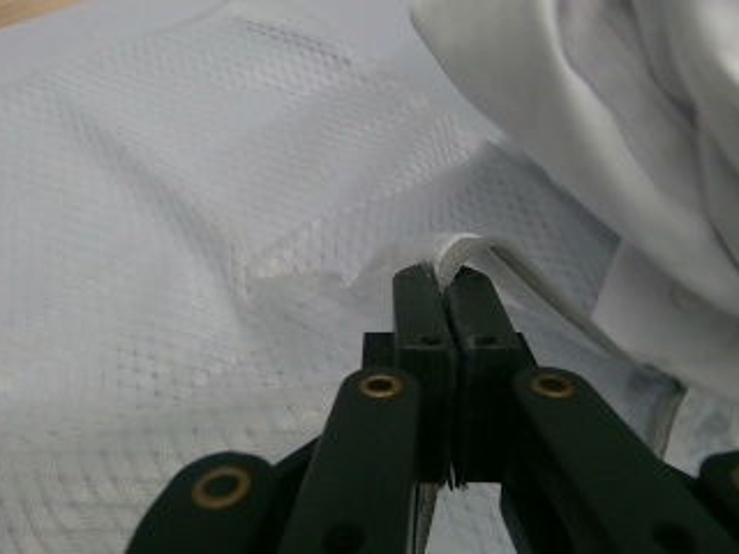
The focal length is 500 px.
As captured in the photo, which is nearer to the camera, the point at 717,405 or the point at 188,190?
the point at 717,405

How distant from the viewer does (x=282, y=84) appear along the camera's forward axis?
0.28 m

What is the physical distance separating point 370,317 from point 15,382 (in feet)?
0.41

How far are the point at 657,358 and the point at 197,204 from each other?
0.19 meters

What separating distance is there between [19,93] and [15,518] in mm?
209

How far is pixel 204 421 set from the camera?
16.8 cm

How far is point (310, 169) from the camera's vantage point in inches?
9.47

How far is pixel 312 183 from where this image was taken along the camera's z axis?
23.5 cm

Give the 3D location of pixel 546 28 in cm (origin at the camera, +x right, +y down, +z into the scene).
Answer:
(4.4, -6.1, 12.2)

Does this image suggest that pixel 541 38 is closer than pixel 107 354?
Yes

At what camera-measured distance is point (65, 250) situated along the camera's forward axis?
20.6cm

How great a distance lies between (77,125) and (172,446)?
173 mm

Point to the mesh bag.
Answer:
[128,231]

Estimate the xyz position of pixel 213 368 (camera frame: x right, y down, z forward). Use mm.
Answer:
(-55, 32, 179)

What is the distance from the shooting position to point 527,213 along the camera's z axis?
23.2cm

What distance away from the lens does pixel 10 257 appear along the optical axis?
7.96 inches

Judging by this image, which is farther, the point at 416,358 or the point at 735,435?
the point at 735,435

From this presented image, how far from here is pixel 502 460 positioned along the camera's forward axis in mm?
77
